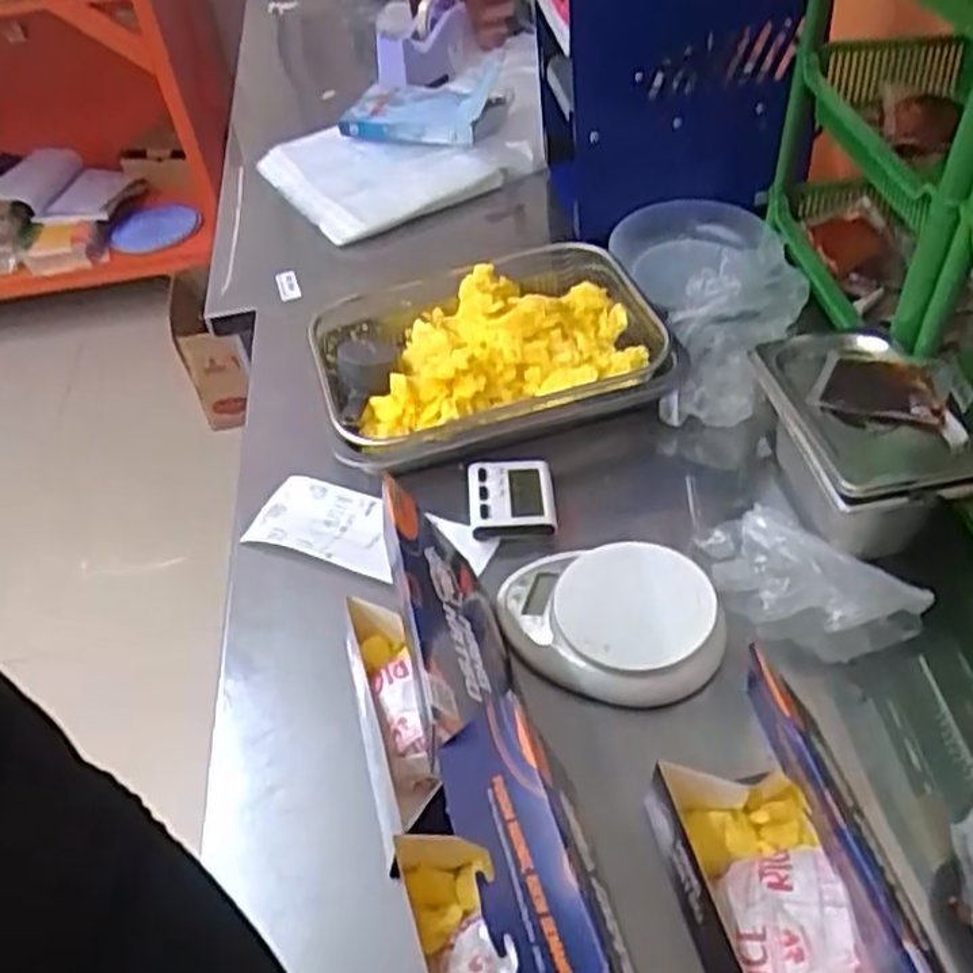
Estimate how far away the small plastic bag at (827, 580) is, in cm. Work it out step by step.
Edges: (709, 531), (910, 638)
Actual size ≈ 16.3 cm
Size in pixels = √((910 − 709)² + (638 − 531)²) = 228 px
Focal length ≈ 920 px
Depth = focal length × actual size ÷ size in pixels = 920 × 16.3 ÷ 228 = 65.8 cm
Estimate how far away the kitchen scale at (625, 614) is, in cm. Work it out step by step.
Edges: (499, 622), (726, 622)
Actual size ≈ 15.8 cm
Size in pixels = 726 − 499 = 227 px
Depth = focal length × actual size ÷ size in pixels = 920 × 15.8 ÷ 227 = 64.0 cm
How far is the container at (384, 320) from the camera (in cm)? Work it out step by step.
Edges: (323, 402), (660, 315)
Actual size ≈ 31.1 cm
Size in pixels = √((660 − 323)² + (402 − 315)²) = 348 px
Depth = focal length × actual size ÷ size in pixels = 920 × 31.1 ÷ 348 = 82.2 cm
